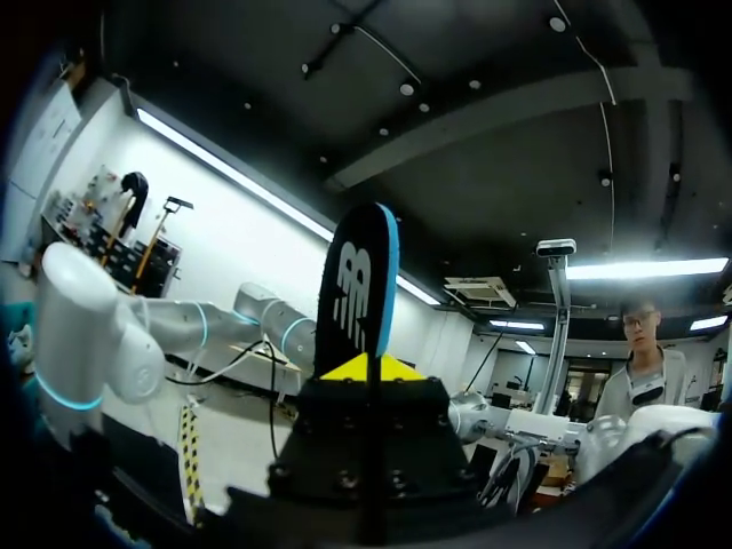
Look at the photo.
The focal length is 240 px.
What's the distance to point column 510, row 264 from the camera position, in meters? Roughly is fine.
roughly 3.8 m
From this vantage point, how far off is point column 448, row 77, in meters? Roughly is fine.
roughly 1.5 m
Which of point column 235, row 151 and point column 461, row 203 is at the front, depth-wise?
point column 235, row 151
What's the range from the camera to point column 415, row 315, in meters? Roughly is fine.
roughly 4.8 m
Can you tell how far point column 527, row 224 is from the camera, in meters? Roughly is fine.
roughly 2.8 m
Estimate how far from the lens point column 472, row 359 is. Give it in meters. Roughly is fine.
roughly 5.8 m
